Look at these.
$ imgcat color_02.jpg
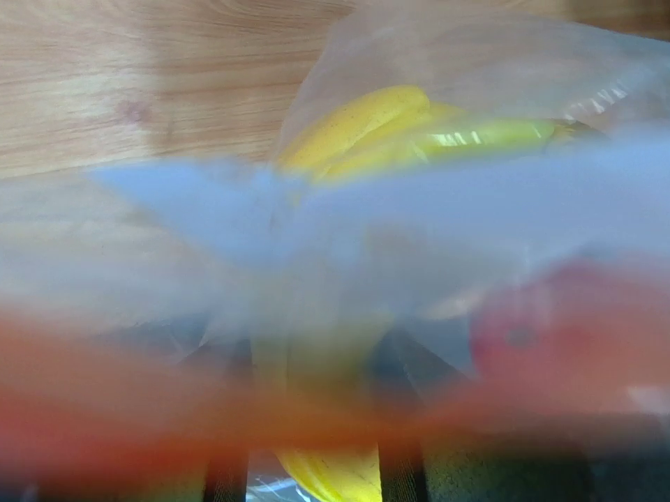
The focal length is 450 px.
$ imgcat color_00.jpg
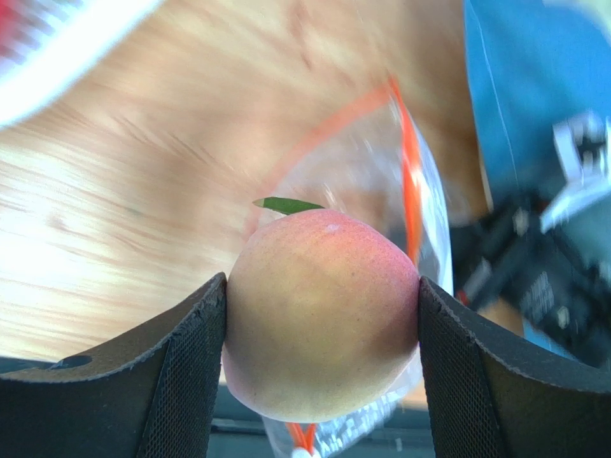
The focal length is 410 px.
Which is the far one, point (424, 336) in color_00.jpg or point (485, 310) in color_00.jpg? point (485, 310) in color_00.jpg
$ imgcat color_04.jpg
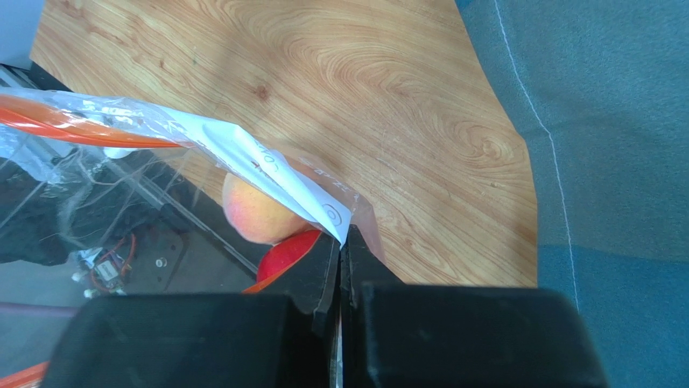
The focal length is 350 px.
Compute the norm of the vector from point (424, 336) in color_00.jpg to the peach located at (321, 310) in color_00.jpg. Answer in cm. 3.5
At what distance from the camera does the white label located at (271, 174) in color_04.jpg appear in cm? 12.2
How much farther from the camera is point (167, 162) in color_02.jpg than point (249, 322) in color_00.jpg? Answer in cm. 9.6
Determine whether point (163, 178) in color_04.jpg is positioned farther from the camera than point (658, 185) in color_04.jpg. yes
